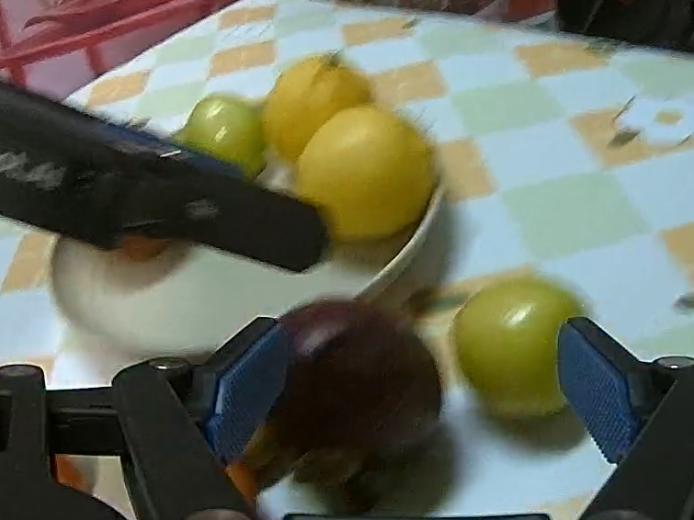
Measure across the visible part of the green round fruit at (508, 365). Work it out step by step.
True span ≈ 4.4 cm
Opposite edges: (498, 414), (527, 277)
Span in the image = √((527 − 498)² + (414 − 277)²) = 140 px
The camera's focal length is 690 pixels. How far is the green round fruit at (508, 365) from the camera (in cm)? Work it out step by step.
Distance from the camera = focal length × true span ÷ span in the image = 690 × 4.4 ÷ 140 = 21.7 cm
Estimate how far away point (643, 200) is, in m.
0.298
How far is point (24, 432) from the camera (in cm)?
6.6
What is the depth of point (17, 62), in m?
0.837
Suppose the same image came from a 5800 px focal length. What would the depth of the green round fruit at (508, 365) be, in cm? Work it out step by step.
Distance from the camera = focal length × true span ÷ span in the image = 5800 × 4.4 ÷ 140 = 182.3 cm
